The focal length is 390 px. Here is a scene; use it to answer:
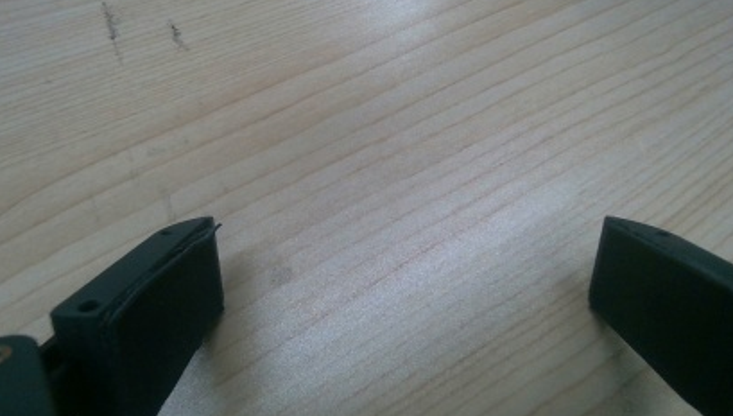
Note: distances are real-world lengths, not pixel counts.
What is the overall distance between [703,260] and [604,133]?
2.69 inches

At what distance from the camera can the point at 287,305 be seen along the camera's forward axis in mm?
97

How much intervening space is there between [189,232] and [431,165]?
6.9 cm

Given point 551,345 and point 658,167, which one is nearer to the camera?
point 551,345

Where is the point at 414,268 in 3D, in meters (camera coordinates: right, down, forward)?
(0.013, 0.016, 0.102)

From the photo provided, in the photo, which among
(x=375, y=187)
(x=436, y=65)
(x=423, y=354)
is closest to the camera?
(x=423, y=354)

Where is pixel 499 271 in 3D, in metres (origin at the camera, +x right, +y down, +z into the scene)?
(0.034, 0.016, 0.101)

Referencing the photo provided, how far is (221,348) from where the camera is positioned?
0.09 m

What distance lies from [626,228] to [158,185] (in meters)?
0.12

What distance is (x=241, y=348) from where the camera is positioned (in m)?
0.09

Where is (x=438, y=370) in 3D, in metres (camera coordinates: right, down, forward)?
(0.017, 0.038, 0.091)

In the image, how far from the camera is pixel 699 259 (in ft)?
0.21

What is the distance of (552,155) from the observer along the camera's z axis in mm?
117

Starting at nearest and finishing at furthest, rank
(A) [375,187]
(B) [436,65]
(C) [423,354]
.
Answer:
(C) [423,354], (A) [375,187], (B) [436,65]

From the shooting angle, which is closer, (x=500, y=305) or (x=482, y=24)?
(x=500, y=305)

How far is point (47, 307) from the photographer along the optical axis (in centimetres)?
9.7

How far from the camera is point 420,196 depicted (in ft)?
0.36

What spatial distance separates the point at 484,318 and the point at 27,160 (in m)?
0.14

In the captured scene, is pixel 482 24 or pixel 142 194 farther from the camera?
pixel 482 24

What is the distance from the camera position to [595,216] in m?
0.11

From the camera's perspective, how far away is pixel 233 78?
13.1 cm

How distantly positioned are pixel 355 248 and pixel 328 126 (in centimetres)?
4.2

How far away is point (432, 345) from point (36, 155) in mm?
130
